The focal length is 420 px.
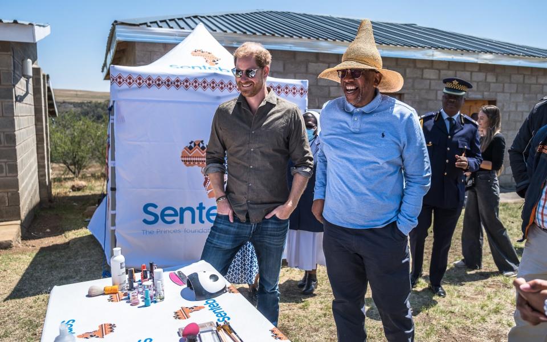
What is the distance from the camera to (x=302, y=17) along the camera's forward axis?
12852 millimetres

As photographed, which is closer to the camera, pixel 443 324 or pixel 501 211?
pixel 443 324

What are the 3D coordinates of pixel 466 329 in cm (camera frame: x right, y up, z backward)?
(167, -137, -360)

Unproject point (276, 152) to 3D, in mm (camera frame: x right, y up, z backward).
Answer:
(21, 126, -2828)

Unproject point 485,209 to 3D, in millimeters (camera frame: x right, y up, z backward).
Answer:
(2479, -450, -4871)

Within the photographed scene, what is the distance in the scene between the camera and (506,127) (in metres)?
10.8

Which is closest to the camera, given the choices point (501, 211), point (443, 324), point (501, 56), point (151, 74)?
point (443, 324)

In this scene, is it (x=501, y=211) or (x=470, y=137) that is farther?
(x=501, y=211)

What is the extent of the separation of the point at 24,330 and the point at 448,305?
12.7 feet

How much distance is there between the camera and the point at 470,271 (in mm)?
5066

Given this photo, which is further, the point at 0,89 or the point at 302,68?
the point at 302,68

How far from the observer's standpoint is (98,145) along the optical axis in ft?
43.4

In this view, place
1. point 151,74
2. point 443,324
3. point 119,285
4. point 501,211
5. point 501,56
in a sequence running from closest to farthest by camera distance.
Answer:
1. point 119,285
2. point 443,324
3. point 151,74
4. point 501,211
5. point 501,56

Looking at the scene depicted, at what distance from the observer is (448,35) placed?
13242mm

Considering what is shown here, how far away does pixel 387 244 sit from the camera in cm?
235

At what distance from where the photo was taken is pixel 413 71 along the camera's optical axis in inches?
374

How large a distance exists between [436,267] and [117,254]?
3198 millimetres

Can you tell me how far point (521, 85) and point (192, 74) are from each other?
9817 mm

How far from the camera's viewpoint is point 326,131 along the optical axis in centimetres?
259

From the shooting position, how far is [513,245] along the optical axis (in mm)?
6141

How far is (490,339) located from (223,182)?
8.43 ft

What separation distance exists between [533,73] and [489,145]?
806 centimetres

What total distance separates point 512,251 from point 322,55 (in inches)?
209
